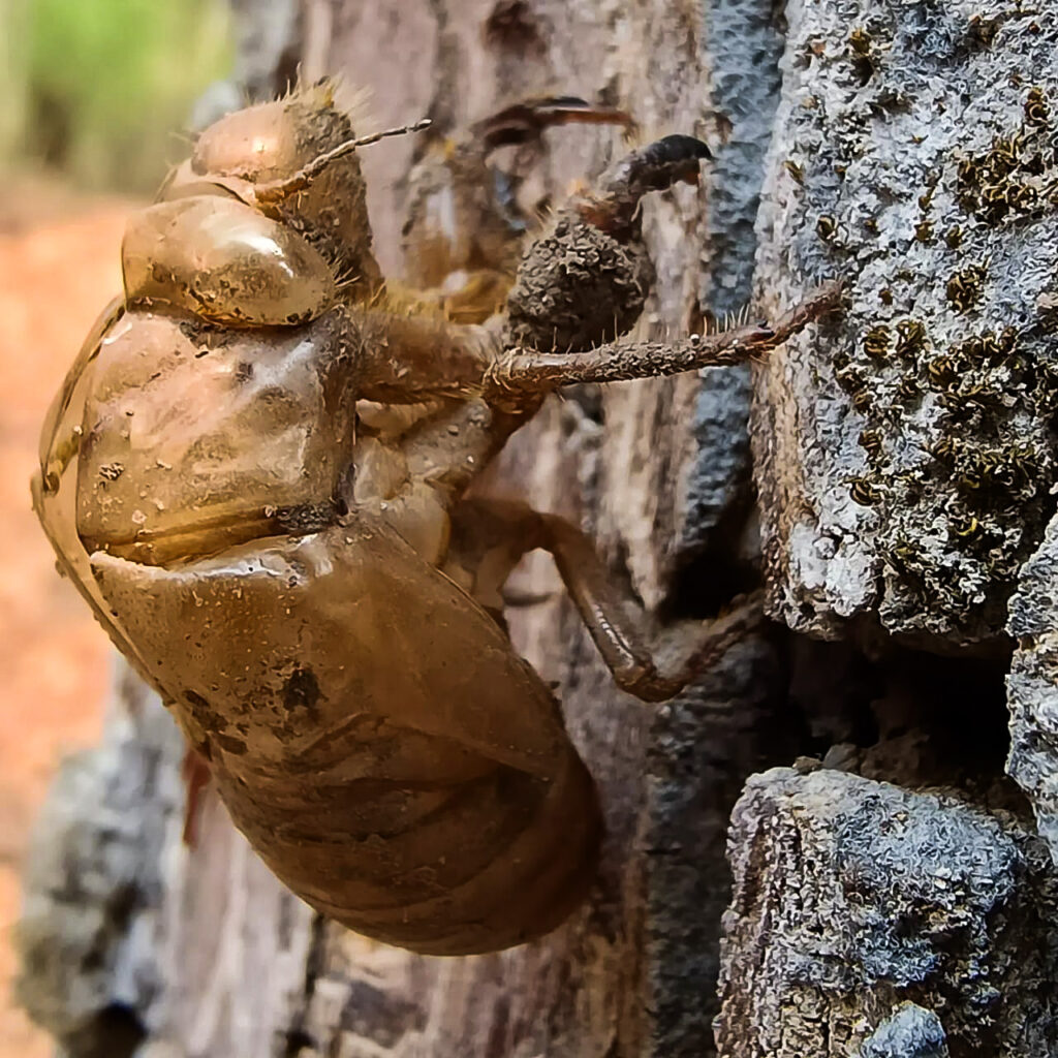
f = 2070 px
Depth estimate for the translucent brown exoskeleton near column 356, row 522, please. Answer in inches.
It's about 2.0 in away.
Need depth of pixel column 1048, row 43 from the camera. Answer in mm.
Around 44 mm.
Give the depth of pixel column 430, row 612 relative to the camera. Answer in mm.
Roughly 52 mm.
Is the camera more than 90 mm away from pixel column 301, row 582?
Nope
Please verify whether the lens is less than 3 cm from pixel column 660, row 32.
Nope
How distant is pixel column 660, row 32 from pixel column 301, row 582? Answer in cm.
1.9 cm or so.
